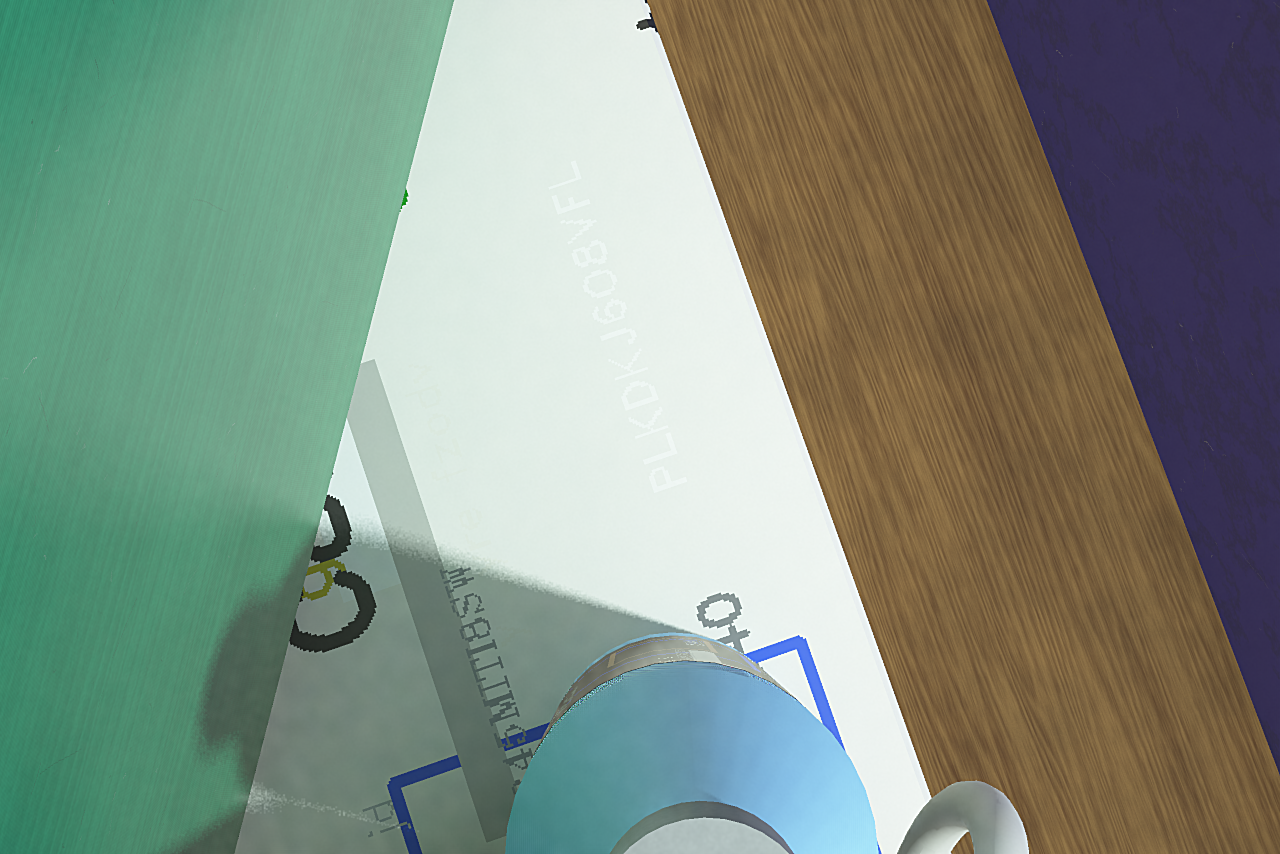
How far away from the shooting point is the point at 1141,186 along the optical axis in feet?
2.970

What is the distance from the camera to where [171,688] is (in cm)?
26.3

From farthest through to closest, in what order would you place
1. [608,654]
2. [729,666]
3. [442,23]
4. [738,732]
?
[442,23], [608,654], [729,666], [738,732]

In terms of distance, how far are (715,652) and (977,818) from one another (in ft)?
0.193

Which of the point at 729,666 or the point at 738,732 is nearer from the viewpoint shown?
the point at 738,732

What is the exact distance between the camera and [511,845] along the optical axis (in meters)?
0.233

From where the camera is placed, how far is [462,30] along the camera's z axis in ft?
1.190

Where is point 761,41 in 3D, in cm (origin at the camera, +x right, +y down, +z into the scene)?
(8.9, -28.2, 105.4)

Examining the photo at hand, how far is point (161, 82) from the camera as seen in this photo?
0.637ft

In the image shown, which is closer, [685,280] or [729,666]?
[729,666]

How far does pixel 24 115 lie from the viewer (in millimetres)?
159

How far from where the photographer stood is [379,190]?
13.07 inches

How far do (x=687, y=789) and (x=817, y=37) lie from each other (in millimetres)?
919

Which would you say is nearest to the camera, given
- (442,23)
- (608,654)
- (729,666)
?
(729,666)

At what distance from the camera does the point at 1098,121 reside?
3.070ft

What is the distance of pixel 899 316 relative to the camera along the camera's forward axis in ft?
3.398

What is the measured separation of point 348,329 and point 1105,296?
801mm

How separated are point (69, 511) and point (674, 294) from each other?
0.613 ft

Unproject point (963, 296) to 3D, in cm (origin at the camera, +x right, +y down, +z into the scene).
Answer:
(23.3, -9.4, 103.7)

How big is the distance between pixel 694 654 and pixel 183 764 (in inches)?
4.06

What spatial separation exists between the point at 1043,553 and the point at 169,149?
35.44 inches

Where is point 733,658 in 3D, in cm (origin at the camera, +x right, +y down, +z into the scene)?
(1.8, 4.5, 28.2)

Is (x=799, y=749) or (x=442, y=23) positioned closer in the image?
(x=799, y=749)
